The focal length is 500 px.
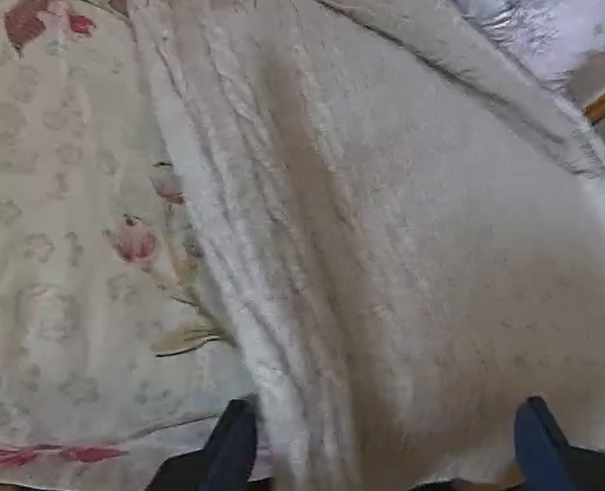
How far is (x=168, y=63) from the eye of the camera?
0.151m

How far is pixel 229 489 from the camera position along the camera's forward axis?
0.296ft

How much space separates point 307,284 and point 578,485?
8.3 centimetres

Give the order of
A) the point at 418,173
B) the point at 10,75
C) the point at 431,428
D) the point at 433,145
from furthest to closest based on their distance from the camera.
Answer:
1. the point at 433,145
2. the point at 418,173
3. the point at 431,428
4. the point at 10,75

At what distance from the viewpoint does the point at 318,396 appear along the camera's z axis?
11.3 centimetres

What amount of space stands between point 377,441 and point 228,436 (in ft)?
0.174

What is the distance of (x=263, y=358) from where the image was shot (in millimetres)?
113

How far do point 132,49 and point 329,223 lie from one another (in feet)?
0.307

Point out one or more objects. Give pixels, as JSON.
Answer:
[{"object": "cream cable-knit sweater", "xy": [391, 211]}]

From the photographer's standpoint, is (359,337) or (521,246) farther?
(521,246)

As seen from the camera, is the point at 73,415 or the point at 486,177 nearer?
the point at 73,415

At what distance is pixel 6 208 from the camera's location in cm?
10.4

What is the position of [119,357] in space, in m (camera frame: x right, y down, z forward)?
(-0.043, 0.024, 0.107)

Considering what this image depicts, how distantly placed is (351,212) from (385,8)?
246 mm

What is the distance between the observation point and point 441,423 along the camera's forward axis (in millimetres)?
152

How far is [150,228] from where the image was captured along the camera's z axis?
0.128m

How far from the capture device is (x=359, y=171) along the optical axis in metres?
0.190

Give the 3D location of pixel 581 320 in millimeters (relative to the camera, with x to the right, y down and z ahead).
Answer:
(167, 44, 266)
